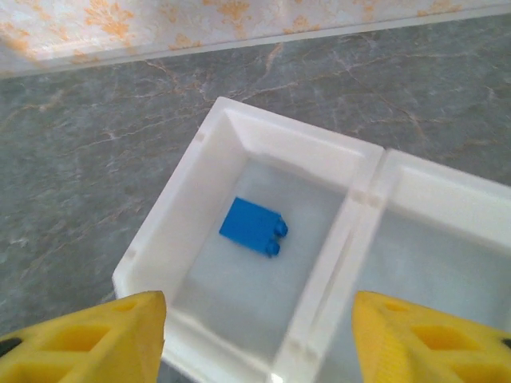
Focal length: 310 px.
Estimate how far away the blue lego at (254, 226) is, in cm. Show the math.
Actual size ≈ 3.2 cm
Edges: (246, 247), (263, 207)
Size in pixels = √((263 - 246)² + (247 - 207)²) = 43 px
Depth = focal length · actual size / size in pixels = 310 · 3.2 / 43 = 23.1 cm
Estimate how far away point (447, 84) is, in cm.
27.8
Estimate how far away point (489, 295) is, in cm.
21.2
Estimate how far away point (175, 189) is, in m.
0.207
